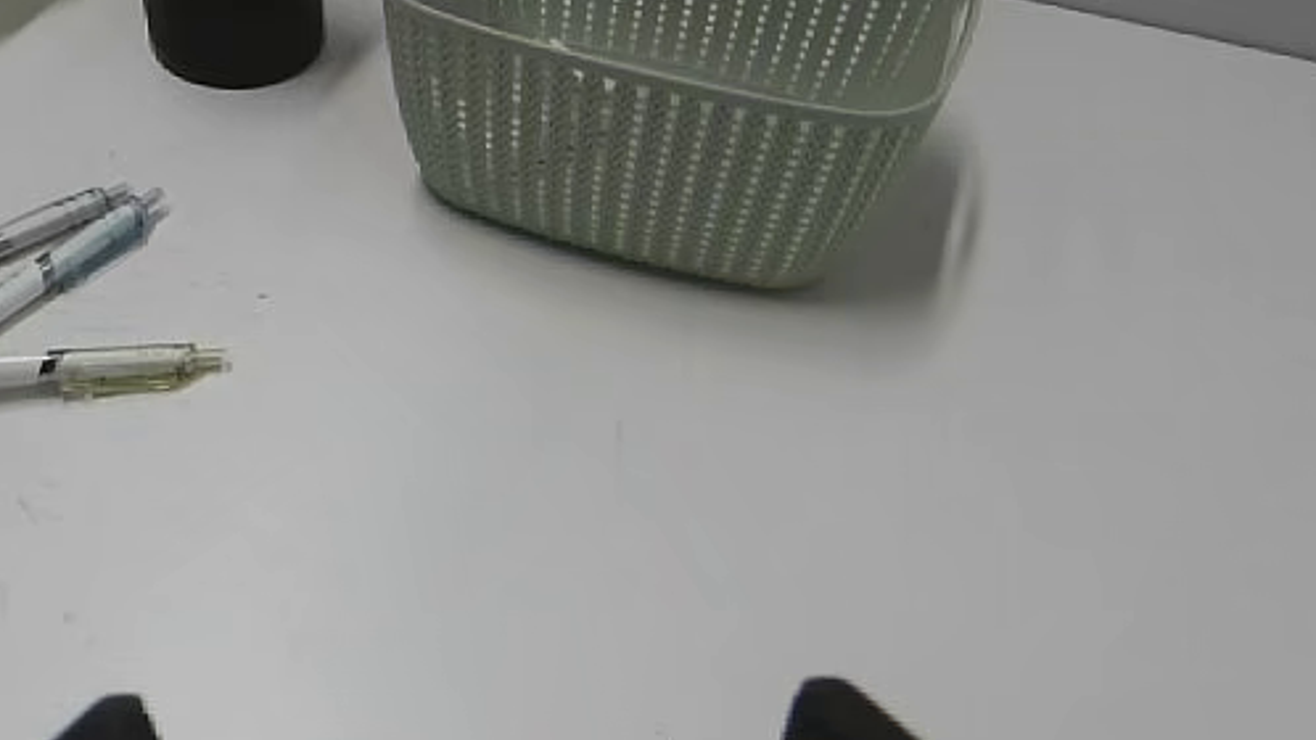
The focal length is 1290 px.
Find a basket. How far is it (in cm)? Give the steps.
Position in the image: (688, 104)
Edge pixels: (402, 111), (936, 111)
Apparent size = 936 − 402 = 534 px
Real size ≈ 18.8 cm
Depth = focal length × real size / apparent size = 1290 × 18.8 / 534 = 45.4 cm
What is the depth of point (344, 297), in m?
0.482
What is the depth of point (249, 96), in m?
0.553
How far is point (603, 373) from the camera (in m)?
0.464
